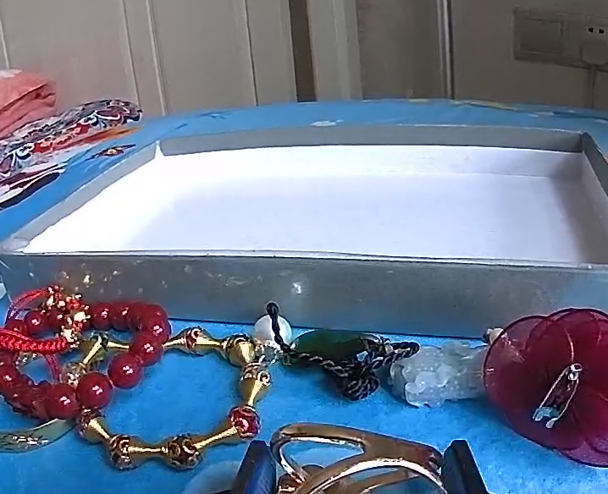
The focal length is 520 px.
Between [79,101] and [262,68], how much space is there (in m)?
0.556

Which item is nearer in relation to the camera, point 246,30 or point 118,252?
point 118,252

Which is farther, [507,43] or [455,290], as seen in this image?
[507,43]

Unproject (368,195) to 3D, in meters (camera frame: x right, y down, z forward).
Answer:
(0.036, -0.029, 0.291)

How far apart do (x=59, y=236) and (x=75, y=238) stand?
0.012 metres

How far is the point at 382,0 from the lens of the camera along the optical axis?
0.822 metres

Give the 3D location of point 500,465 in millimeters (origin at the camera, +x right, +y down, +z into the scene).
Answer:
(52, 57, 123)

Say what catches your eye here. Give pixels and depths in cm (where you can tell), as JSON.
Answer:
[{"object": "purple flower brooch", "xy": [573, 389], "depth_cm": 11.2}, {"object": "green pendant", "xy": [336, 351], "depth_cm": 16.5}, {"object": "pale stone charm", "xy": [438, 376], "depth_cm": 14.3}, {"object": "gold bangle", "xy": [16, 436]}, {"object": "gold link bracelet", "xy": [184, 440]}, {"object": "red bead bracelet", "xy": [82, 364]}]

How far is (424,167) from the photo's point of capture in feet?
1.028

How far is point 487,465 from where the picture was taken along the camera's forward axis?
0.124m

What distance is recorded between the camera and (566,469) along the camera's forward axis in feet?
0.385

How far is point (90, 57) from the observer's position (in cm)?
112.9

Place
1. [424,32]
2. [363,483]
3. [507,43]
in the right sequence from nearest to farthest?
[363,483] → [507,43] → [424,32]

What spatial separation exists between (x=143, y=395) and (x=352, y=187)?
0.179 m

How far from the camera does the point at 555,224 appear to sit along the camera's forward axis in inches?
9.40

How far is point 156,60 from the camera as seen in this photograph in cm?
104.5

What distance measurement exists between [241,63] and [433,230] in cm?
80.8

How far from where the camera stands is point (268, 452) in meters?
0.111
